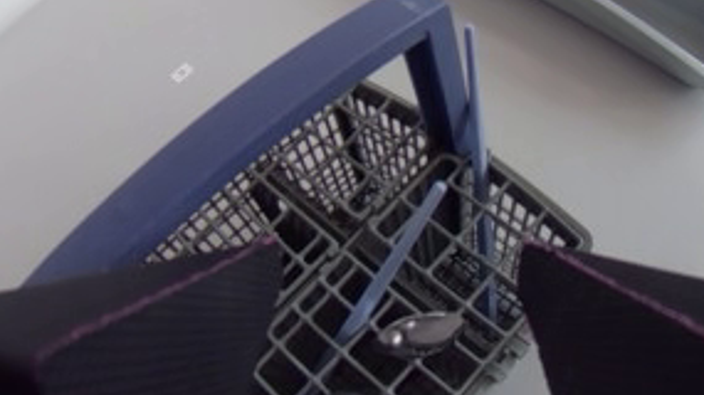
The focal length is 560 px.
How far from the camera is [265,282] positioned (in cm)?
9.9

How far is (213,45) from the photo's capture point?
1.512ft

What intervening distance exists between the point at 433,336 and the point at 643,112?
0.277m

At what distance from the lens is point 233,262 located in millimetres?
86

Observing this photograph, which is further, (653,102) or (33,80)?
(33,80)

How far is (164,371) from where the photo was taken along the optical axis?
0.219 ft

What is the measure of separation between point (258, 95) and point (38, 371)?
0.101m

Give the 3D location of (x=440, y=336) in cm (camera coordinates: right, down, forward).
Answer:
(2.6, 4.3, 16.7)

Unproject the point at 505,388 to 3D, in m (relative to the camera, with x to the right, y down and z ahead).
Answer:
(0.082, 0.108, 0.290)

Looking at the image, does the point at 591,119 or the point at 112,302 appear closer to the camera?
the point at 112,302

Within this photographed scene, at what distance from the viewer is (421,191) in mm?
221

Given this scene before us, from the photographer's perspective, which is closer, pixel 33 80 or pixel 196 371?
pixel 196 371

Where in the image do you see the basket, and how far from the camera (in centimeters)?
(302, 243), 22.7 centimeters

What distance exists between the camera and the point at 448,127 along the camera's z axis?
0.678 feet

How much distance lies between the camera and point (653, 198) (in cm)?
32.3

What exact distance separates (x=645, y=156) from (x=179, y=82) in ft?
1.199

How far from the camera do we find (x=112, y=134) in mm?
432

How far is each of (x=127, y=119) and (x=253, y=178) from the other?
0.249 m
